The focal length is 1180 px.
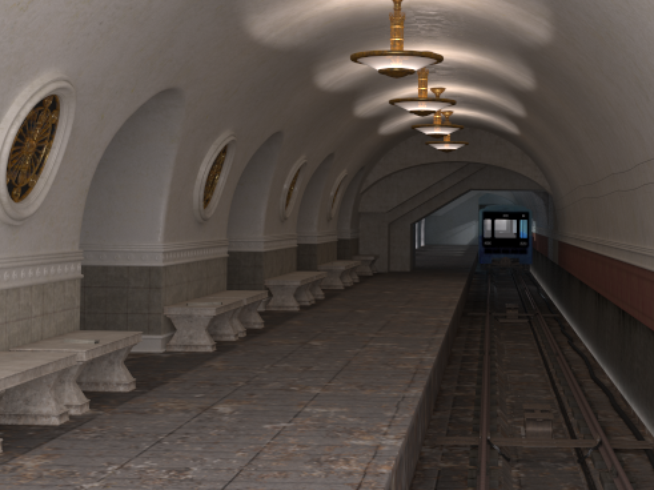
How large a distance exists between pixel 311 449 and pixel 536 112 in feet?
44.0

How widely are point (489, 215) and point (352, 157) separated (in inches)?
855

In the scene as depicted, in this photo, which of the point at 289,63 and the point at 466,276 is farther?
the point at 466,276

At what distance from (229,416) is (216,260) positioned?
7096mm

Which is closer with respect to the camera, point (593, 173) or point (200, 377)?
point (200, 377)

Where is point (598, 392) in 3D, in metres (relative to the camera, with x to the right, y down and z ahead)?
(4.05, 2.20, 17.56)

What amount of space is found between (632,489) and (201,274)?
697 cm

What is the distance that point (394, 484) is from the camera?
7.64 metres

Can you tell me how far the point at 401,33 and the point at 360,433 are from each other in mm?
5377

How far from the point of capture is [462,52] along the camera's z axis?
1694 cm

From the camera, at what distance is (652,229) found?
13.2 meters

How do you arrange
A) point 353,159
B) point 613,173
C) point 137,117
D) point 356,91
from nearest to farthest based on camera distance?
1. point 137,117
2. point 613,173
3. point 356,91
4. point 353,159

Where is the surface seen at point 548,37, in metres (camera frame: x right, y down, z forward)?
(2.41, -2.26, 12.66)

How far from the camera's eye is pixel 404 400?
1014 cm

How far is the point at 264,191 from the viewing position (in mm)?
19500

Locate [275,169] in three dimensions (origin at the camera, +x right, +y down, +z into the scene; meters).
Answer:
(-0.84, -1.23, 19.32)

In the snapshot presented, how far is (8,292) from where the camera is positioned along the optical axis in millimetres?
9419

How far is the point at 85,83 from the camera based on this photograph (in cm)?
985

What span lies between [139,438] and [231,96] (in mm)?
6534

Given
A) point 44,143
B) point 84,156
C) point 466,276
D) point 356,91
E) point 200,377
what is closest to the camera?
point 44,143

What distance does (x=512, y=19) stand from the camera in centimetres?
1280

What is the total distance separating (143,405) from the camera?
389 inches

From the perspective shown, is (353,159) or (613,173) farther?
(353,159)
